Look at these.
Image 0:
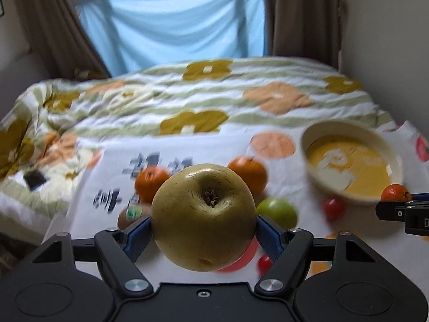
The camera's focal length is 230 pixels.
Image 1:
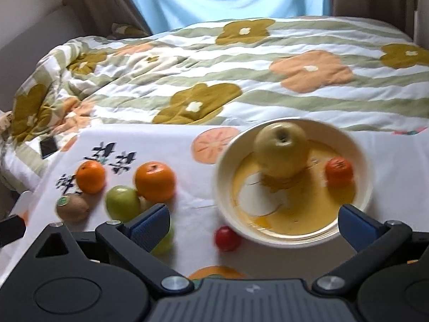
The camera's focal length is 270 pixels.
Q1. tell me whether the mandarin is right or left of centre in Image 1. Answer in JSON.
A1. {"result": "right"}

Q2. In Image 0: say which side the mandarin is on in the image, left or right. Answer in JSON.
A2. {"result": "right"}

